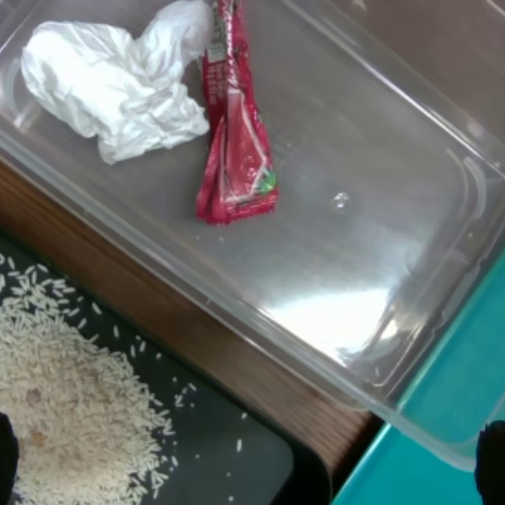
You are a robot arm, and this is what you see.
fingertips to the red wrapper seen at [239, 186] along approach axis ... 0.179 m.
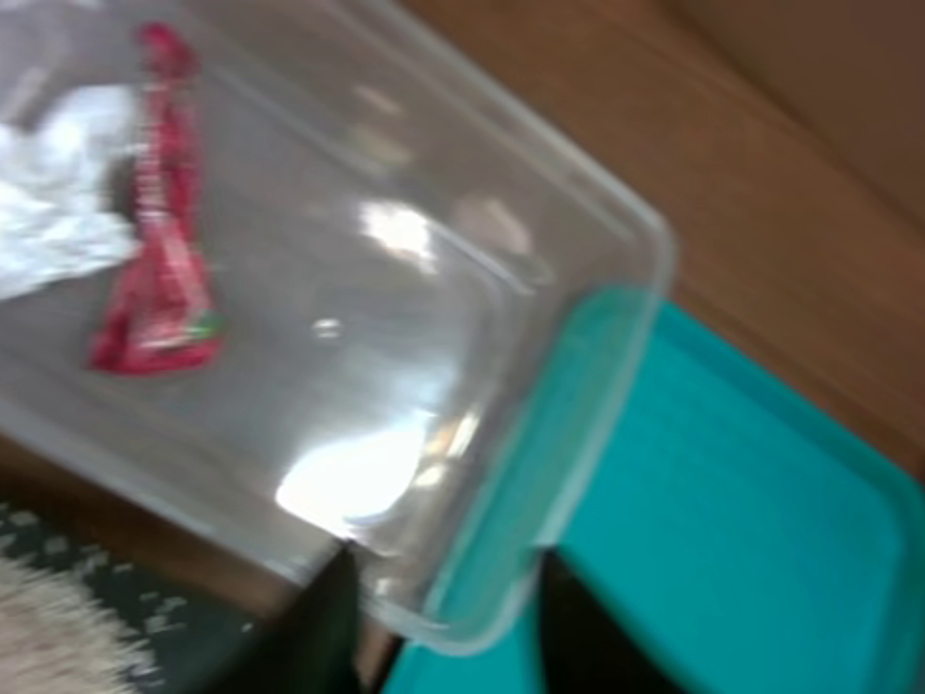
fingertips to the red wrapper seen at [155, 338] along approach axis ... 0.159 m.
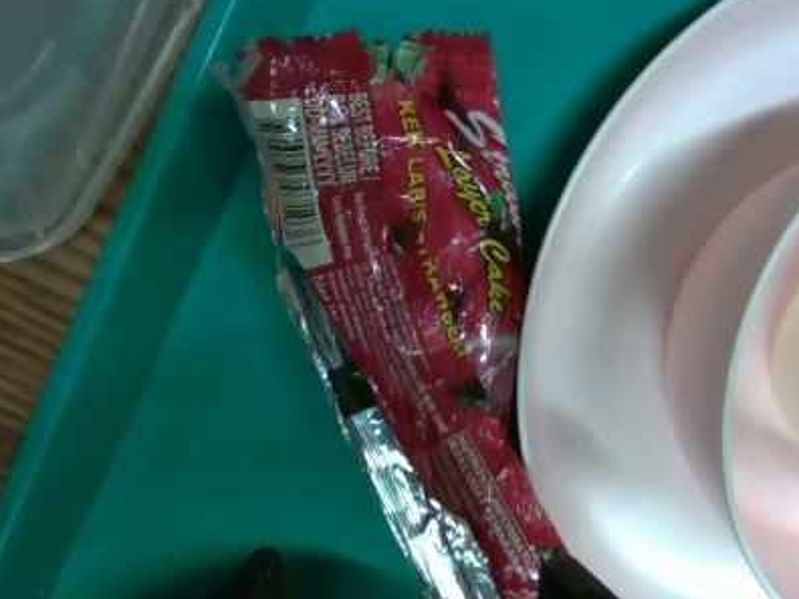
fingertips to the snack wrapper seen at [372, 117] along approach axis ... 0.069 m.
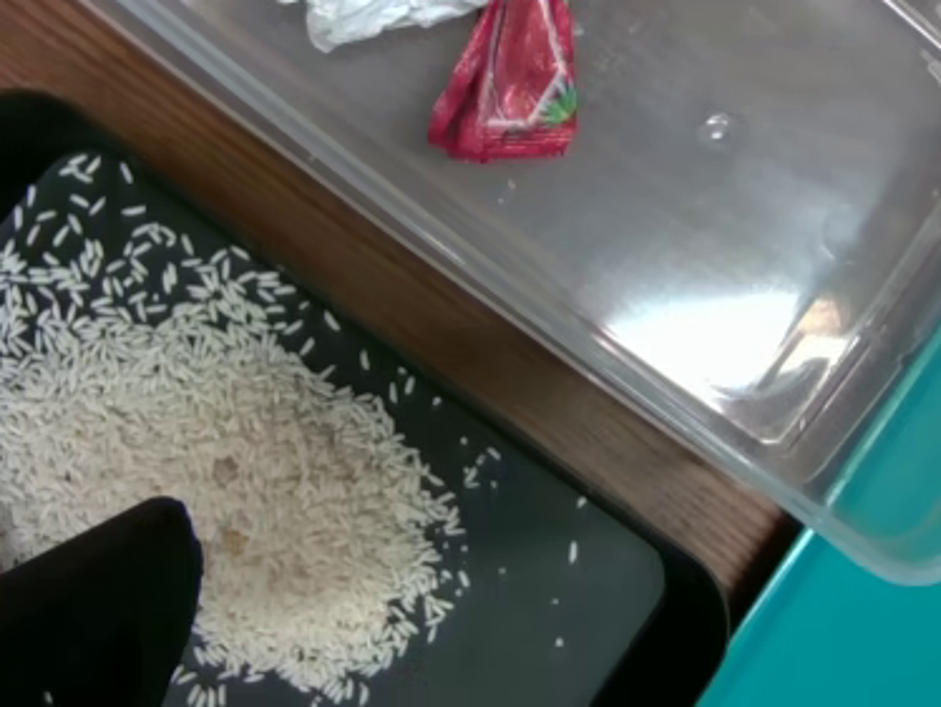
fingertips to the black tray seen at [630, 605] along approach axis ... 0.128 m.
